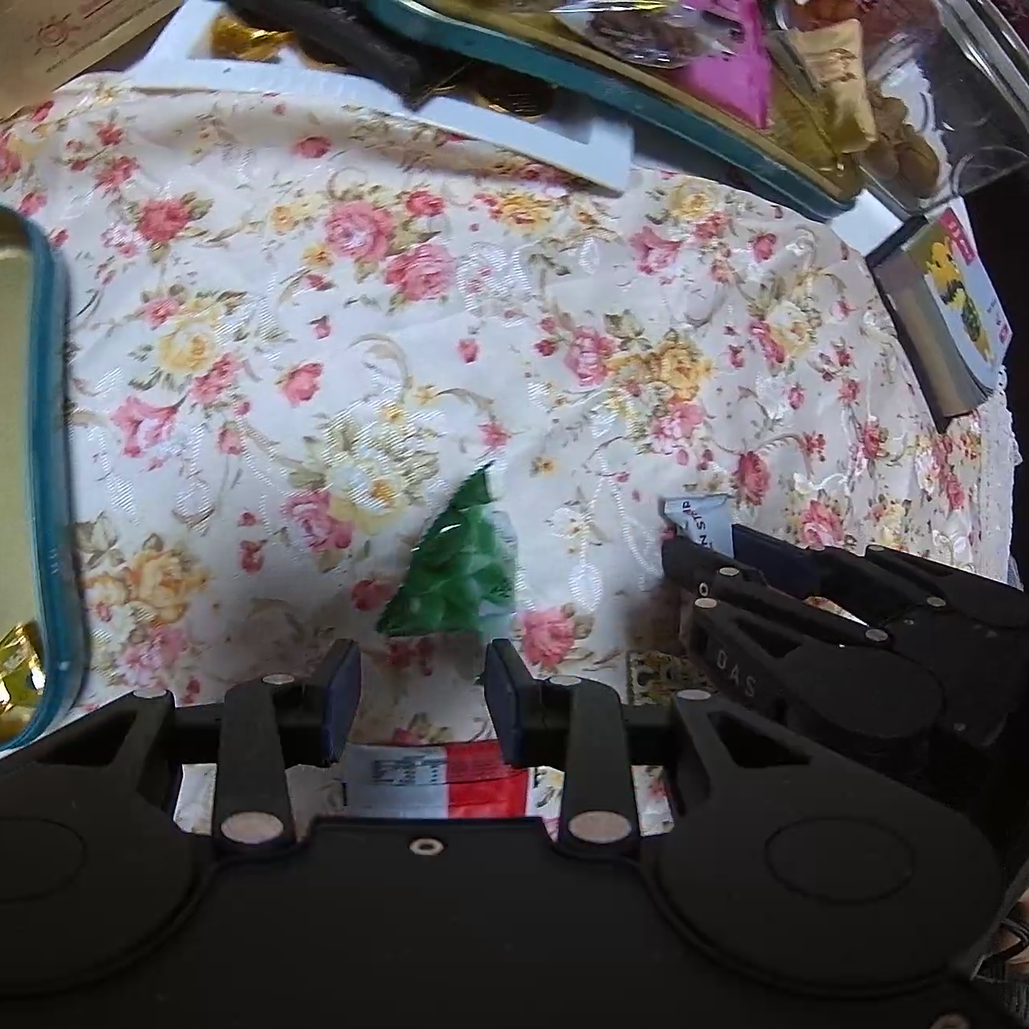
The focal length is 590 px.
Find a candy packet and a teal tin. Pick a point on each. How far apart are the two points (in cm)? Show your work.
Candy packet: pixel (455, 571), depth ≈ 18.9 cm
Teal tin: pixel (55, 444), depth ≈ 18.2 cm
Difference across the image ≈ 15.0 cm
Depth difference = 18.9 - 18.2 = 0.7 cm
Total distance = sqrt(difference across the image^2 + depth difference^2) = sqrt(15.0^2 + 0.7^2) = 15.0 cm
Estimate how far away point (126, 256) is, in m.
0.202
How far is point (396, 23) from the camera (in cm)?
18.1
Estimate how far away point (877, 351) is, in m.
0.265
